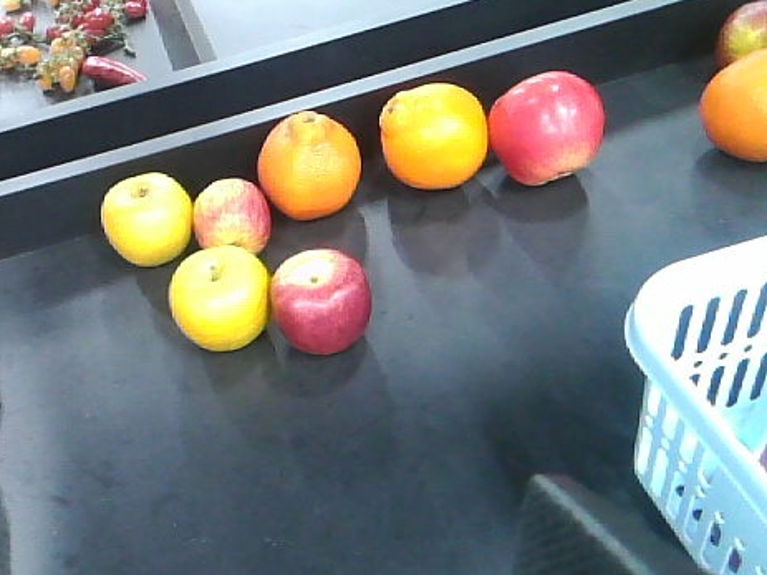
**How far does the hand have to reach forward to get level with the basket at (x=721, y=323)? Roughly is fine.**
Approximately 0.33 meters

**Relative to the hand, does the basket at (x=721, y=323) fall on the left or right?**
Right

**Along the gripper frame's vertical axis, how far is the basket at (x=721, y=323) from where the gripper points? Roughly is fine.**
0.10 meters down

